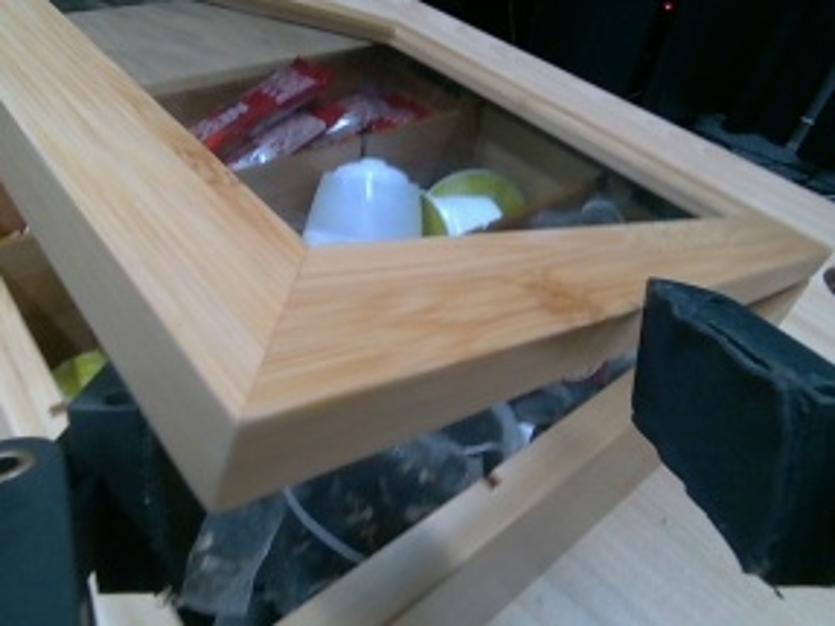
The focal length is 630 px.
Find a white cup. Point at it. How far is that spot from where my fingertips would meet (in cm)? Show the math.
Where the fingertips would meet: at (432, 325), depth ~ 11.2 cm
White cup: at (368, 205), depth ~ 22.6 cm
Forward = object depth - fingertip depth = 22.6 - 11.2 = 11.4 cm
Right of the fingertips ~ -1.4 cm
Down from the fingertips ~ -3.4 cm
Total distance = sqrt(forward**2 + right**2 + down**2) = sqrt(11.4**2 + (-1.4)**2 + (-3.4)**2) = 12.0 cm
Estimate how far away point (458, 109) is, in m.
0.29
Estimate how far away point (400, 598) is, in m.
0.12
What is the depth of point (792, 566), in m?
0.07
